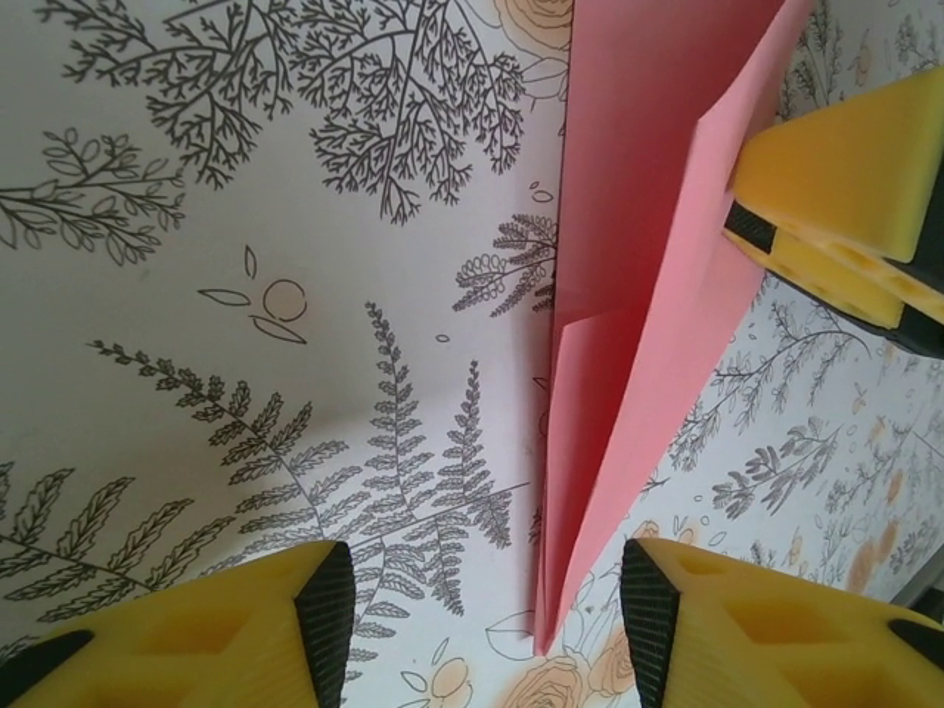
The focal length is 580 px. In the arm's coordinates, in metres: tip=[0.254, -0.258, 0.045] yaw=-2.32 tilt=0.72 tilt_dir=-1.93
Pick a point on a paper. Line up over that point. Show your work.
Paper: at (673, 81)
Going straight down, the gripper lands at: (390, 499)
Error right in the picture ≈ 0.082 m
Error up in the picture ≈ 0.090 m
Picture right, in the arm's axes = (cos(yaw), sin(yaw)) = (cos(-2.32), sin(-2.32)) = (-0.681, -0.732)
Picture up, in the arm's axes = (-sin(yaw), cos(yaw)) = (0.732, -0.681)
Move = error right × picture right + error up × picture up = 0.082 × (-0.681, -0.732) + 0.090 × (0.732, -0.681) = (0.010, -0.121) m
Target = tip + move = (0.254, -0.258) + (0.010, -0.121) = (0.264, -0.379) m
Length of the move = √(0.010² + (-0.121)²) = 0.121 m
Lined up before the move (within 0.02 m)? 0.121 ≥ 0.02, so no
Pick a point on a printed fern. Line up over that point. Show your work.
Printed fern: at (74, 564)
Going straight down, the gripper lands at: (390, 499)
Error right in the picture ≈ -0.053 m
Error up in the picture ≈ 0.005 m (as if seen from straight overhead; perspective puts the point's pixel below the landing spot)
Picture right, in the arm's axes = (cos(yaw), sin(yaw)) = (cos(-2.32), sin(-2.32)) = (-0.681, -0.732)
Picture up, in the arm's axes = (-sin(yaw), cos(yaw)) = (0.732, -0.681)
Move = error right × picture right + error up × picture up = -0.053 × (-0.681, -0.732) + 0.005 × (0.732, -0.681) = (0.040, 0.035) m
Target = tip + move = (0.254, -0.258) + (0.040, 0.035) = (0.294, -0.223) m
Length of the move = √(0.040² + 0.035²) = 0.053 m
Lined up before the move (within 0.02 m)? 0.053 ≥ 0.02, so no
